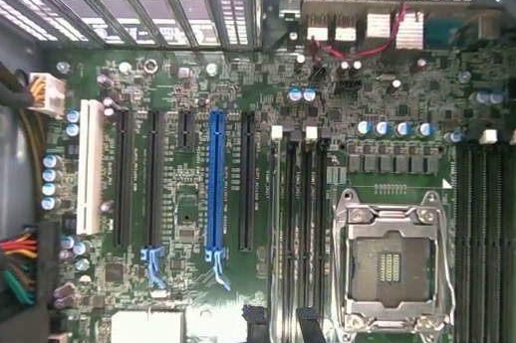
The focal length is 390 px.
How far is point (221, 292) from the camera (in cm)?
26.3
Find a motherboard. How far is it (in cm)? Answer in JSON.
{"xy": [286, 180], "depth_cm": 26.5}
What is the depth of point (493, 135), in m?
0.248
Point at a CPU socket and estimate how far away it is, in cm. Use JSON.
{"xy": [392, 286], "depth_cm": 26.2}
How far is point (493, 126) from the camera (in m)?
0.265
